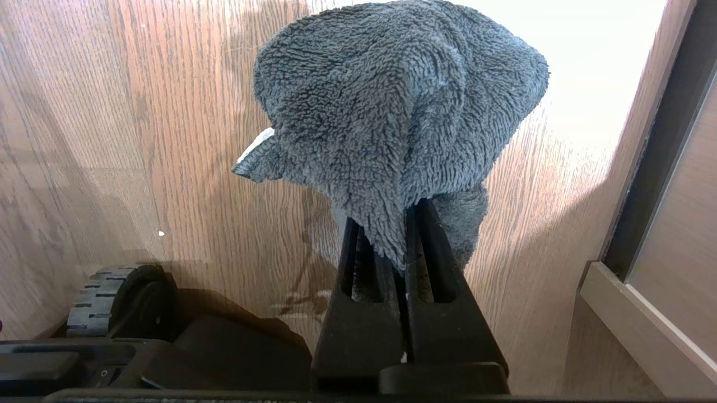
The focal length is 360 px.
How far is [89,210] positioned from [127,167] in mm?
94

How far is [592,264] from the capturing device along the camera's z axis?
0.521 meters

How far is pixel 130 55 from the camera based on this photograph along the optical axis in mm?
413

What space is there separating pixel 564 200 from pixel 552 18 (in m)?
0.235

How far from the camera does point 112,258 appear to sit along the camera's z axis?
1.721 feet

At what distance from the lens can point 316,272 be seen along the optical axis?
0.529 m

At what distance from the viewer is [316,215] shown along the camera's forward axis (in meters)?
0.493

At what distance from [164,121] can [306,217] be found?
0.213m

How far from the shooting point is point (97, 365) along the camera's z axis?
344 mm

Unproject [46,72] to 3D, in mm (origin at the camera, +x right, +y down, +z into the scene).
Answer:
(-363, -149, 422)

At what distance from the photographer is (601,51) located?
1.358ft

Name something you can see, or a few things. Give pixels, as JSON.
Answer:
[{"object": "dark grey fluffy cloth", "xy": [391, 112]}]

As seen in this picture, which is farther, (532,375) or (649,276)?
(532,375)

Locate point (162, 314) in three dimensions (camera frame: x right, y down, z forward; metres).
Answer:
(-0.270, 0.163, 0.500)

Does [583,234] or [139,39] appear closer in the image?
[139,39]

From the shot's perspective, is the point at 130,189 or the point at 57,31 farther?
the point at 130,189

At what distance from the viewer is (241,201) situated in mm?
486

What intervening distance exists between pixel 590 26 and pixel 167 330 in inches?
26.52
